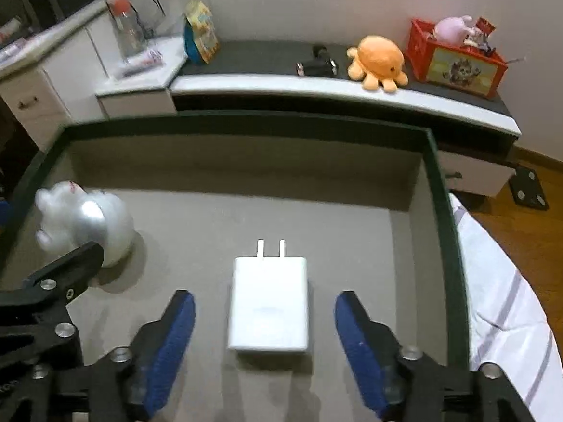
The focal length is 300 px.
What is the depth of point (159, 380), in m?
0.072
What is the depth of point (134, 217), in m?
0.203
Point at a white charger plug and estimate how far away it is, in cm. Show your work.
Pixel: (268, 305)
Endpoints: (230, 295), (309, 296)
Apparent size = sqrt((309 - 230)^2 + (296 - 295)^2) = 79 px
Actual size ≈ 3.9 cm
Depth = focal length * actual size / apparent size = 300 * 3.9 / 79 = 14.8 cm
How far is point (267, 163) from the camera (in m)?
0.194
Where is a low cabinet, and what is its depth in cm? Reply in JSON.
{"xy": [316, 86], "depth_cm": 77.0}
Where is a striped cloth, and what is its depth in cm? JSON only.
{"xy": [506, 313], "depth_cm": 14.1}
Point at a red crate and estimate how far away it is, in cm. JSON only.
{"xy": [455, 60], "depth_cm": 67.6}
